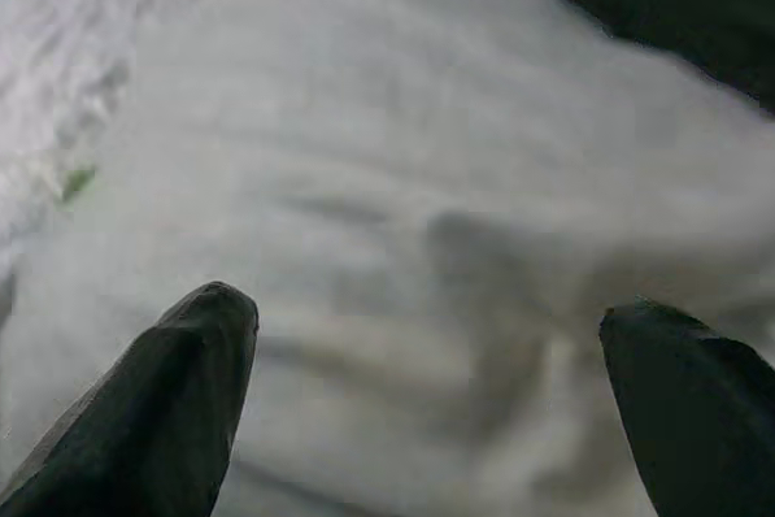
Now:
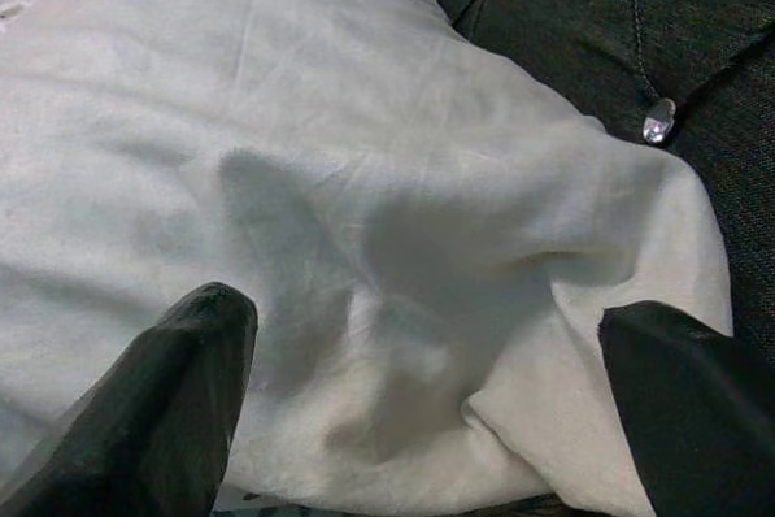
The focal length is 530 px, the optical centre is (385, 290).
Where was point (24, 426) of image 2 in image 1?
[236, 476]
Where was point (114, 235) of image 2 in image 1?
[317, 296]
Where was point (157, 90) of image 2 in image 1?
[332, 136]
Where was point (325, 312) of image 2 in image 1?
[528, 363]
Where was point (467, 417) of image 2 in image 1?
hidden
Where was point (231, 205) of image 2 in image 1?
[436, 263]
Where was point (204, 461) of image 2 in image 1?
on the gripper
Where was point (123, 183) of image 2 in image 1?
[320, 242]
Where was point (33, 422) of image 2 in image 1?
[245, 473]
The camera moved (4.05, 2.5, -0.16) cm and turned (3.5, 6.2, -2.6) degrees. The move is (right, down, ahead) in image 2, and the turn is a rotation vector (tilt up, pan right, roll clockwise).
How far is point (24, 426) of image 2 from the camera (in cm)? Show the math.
Same point in image 1: (236, 476)
Lens distortion: small
Without the rotation = (236, 476) rotated by (-3.5, -6.2, 2.6) degrees = (158, 513)
Disparity in x = 158 - 24 = 134 px
Pixels from centre = 158 - 385 = -227 px
Depth = (focal length × move right - pixels from centre × move ahead) / disparity = (530 × 4.05 - (-227) × (-0.16)) / 134 = (2146.5 - 36.32) / 134 = 2110.18 / 134 = 15.7 cm
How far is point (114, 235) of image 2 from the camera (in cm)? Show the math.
Same point in image 1: (317, 296)
Lens distortion: small
Without the rotation = (317, 296) rotated by (-3.5, -6.2, 2.6) degrees = (256, 324)
Disparity in x = 256 - 114 = 142 px
Pixels from centre = 256 - 385 = -129 px
Depth = (focal length × move right - pixels from centre × move ahead) / disparity = (530 × 4.05 - (-129) × (-0.16)) / 142 = (2146.5 - 20.64) / 142 = 2125.86 / 142 = 15.0 cm
